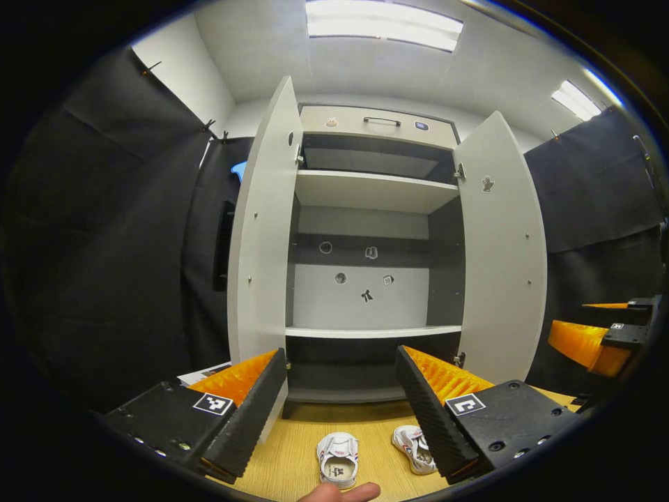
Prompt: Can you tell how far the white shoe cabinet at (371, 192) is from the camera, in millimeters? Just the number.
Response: 636

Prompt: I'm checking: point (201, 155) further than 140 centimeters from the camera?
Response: No.

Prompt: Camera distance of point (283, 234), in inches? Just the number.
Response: 18.2

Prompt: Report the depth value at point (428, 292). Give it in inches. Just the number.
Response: 29.2

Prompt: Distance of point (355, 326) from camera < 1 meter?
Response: Yes.

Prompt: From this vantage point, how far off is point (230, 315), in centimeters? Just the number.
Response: 22.8

